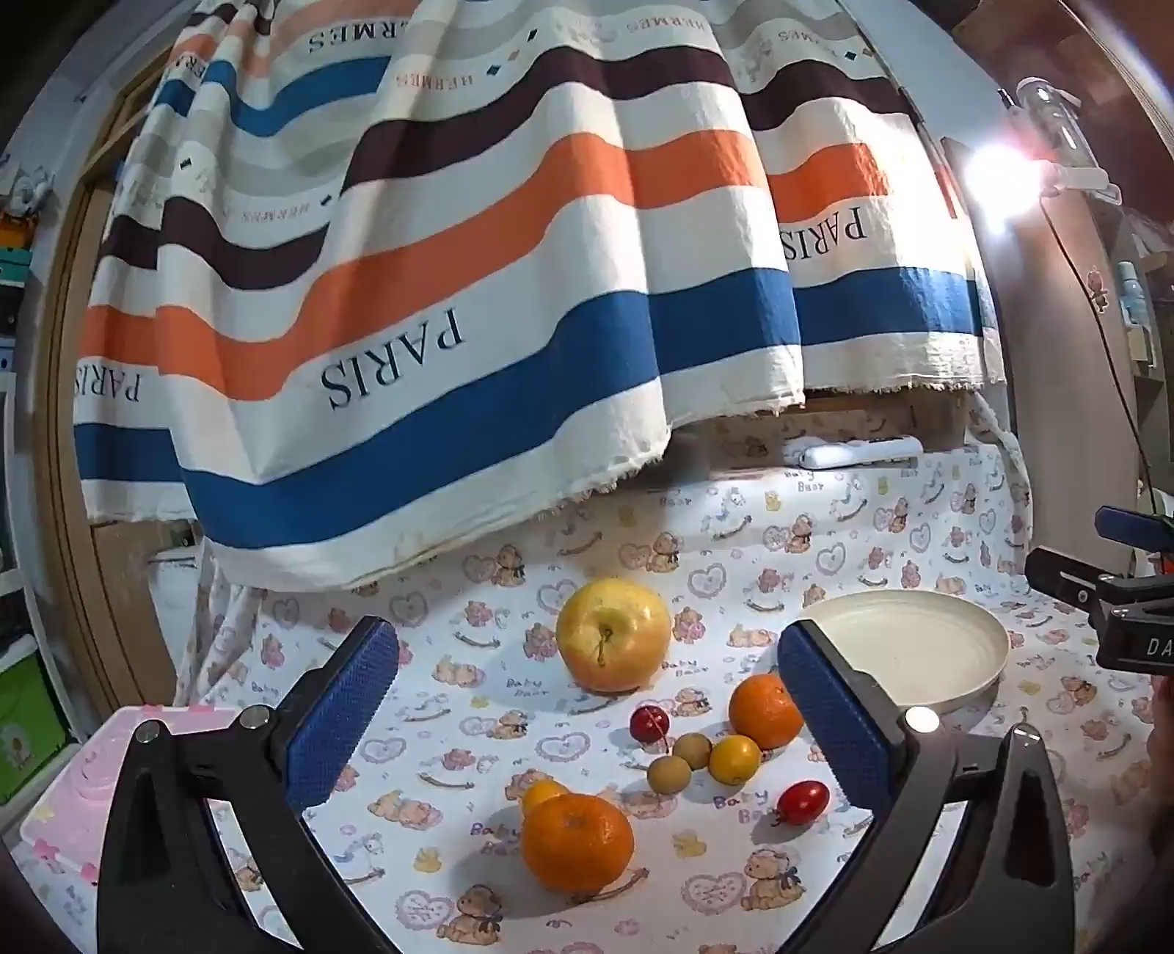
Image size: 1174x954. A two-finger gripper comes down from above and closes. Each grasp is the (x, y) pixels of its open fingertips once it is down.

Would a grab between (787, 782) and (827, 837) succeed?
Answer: Yes

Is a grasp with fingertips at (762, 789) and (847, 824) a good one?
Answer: Yes

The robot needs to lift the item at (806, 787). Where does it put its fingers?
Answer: [[756, 804], [846, 812]]

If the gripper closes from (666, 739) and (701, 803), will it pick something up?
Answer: Yes

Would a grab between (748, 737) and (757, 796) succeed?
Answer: No

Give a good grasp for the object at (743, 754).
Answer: [[704, 728], [710, 813]]

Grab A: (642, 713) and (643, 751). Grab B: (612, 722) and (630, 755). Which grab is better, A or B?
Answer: A

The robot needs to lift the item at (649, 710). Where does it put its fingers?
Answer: [[607, 739], [688, 719]]

